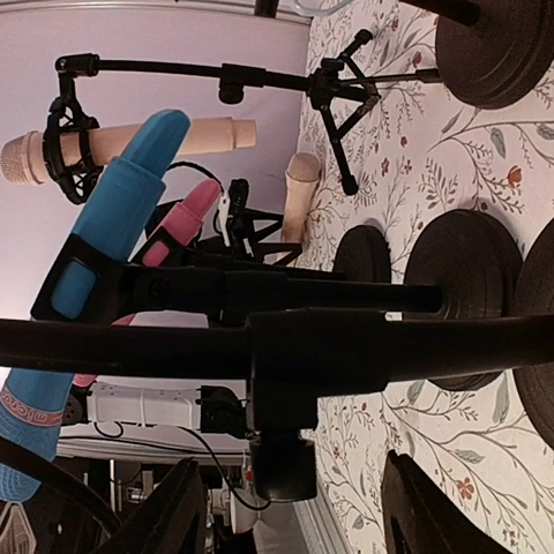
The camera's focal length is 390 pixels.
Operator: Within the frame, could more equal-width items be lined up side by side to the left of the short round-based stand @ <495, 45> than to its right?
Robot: Yes.
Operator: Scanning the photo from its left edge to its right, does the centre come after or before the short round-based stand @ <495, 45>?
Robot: Before.
